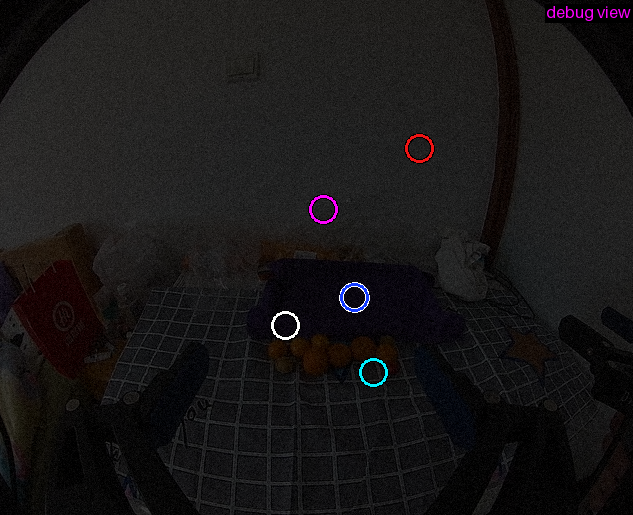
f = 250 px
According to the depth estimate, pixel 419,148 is 603 mm from the camera.
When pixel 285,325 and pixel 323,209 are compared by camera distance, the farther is pixel 323,209.
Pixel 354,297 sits 507 mm from the camera.
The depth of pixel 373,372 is 345 mm.
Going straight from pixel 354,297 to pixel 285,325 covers 174 mm.
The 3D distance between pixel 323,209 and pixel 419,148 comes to 333 mm.
